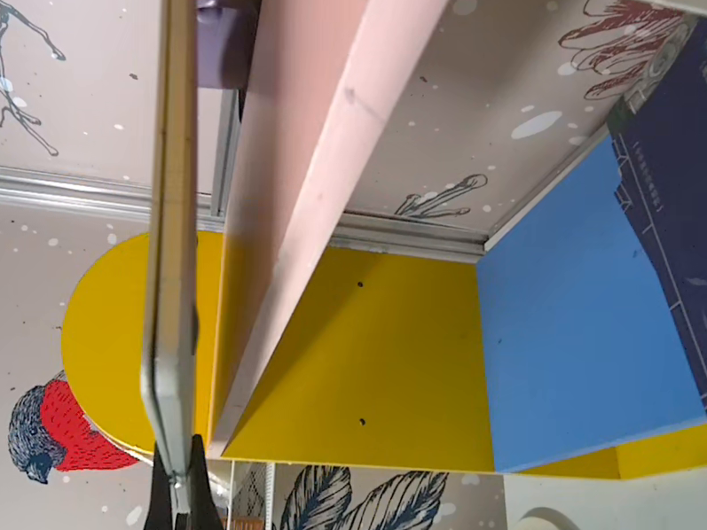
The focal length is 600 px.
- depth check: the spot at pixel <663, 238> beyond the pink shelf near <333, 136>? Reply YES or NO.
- YES
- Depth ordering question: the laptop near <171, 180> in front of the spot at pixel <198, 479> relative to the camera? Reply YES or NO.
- YES
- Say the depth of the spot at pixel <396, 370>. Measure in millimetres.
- around 571 millimetres
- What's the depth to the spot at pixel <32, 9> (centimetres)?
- around 58.7 centimetres
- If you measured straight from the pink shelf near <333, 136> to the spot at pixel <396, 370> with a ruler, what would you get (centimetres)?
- around 46.5 centimetres
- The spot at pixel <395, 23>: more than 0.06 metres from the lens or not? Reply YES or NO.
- YES
